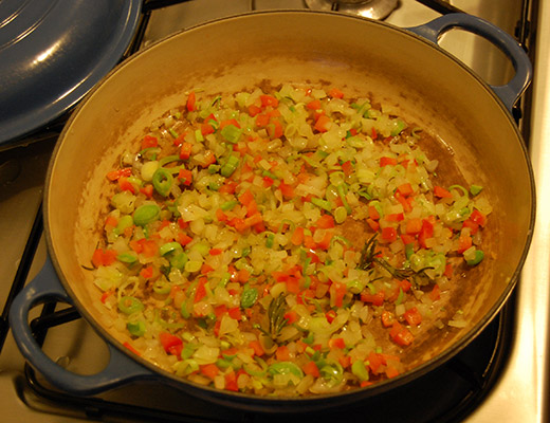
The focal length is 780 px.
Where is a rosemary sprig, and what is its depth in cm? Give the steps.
Location: (390, 269)
Opposite edges: (361, 252), (424, 283)
Size in pixels = sqrt((424 - 361)**2 + (283 - 252)**2) = 70 px
Actual size ~ 4.0 cm
Depth = focal length * actual size / size in pixels = 780 * 4.0 / 70 = 44.6 cm
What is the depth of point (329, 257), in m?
0.440
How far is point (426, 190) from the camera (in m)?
0.470
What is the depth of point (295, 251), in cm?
44.4
